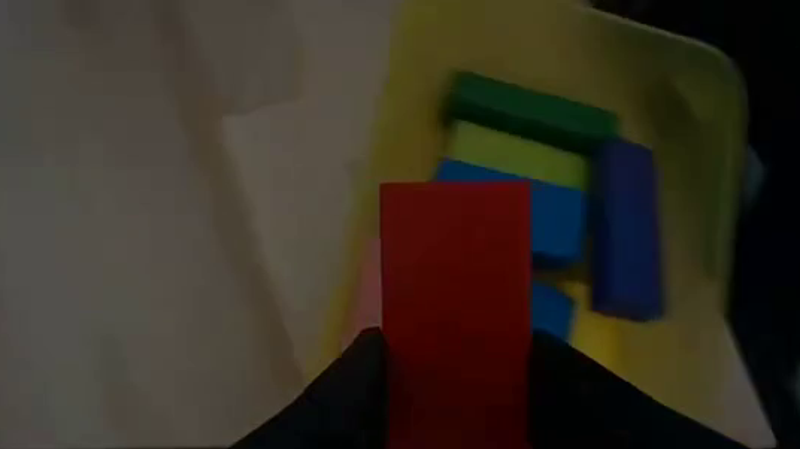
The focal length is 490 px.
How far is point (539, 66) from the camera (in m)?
0.20
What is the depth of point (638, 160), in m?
0.20
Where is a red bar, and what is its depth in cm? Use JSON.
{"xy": [457, 319], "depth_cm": 9.3}
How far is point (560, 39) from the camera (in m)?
0.18
